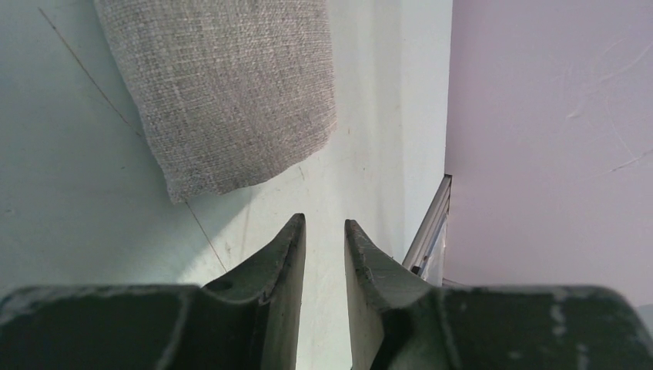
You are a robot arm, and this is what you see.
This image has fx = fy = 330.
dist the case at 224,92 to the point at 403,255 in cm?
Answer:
36.4
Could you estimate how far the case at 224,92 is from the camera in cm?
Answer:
9.2
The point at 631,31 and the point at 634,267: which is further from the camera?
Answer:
point at 634,267
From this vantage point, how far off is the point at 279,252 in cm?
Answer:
10.0
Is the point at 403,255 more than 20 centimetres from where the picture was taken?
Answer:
Yes.
